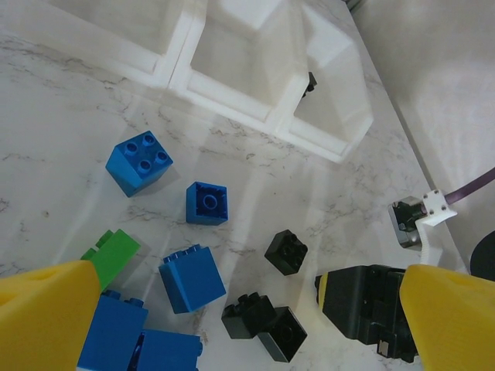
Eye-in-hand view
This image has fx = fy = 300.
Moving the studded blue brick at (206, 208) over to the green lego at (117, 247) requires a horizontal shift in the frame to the left.
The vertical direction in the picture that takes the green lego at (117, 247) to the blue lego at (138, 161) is up.
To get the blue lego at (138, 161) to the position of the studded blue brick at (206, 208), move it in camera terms 1.8in right, 1.5in down and 1.5in forward.
